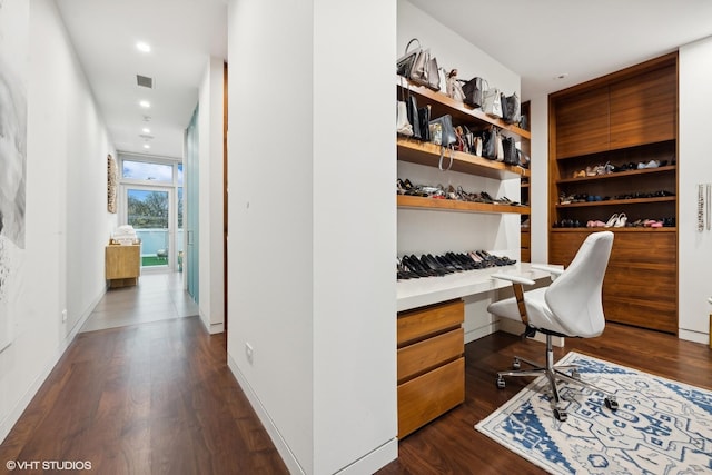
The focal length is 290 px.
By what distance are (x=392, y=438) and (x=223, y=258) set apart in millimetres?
2596

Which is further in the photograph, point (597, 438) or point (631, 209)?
point (631, 209)

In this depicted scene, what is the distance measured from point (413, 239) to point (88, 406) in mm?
2535

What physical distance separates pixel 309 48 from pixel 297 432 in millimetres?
1635

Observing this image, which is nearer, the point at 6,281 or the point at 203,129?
the point at 6,281

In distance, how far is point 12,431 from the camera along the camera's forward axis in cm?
162

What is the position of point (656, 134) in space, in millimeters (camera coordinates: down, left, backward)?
(-1206, -3508, -3430)

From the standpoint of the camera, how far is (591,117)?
3979mm

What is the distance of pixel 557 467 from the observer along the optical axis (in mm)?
1382

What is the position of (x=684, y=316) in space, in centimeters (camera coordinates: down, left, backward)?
(83, -347, -311)

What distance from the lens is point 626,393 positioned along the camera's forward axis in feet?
6.65

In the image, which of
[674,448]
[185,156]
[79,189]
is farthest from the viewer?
[185,156]

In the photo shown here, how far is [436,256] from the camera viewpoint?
2.68 metres

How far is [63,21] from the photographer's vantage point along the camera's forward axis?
2.64 m

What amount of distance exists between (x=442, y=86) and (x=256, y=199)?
1.75m

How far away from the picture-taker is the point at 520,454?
4.81 ft

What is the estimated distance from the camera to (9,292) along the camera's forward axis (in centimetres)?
159

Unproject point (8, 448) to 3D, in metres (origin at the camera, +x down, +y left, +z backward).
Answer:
(1.07, 1.76, -1.49)

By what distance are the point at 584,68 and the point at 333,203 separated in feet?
13.5

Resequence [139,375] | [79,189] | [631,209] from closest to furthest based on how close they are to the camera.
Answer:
1. [139,375]
2. [79,189]
3. [631,209]

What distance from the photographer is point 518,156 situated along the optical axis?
293 cm

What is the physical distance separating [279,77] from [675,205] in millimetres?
4426

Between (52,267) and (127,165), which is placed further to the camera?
(127,165)
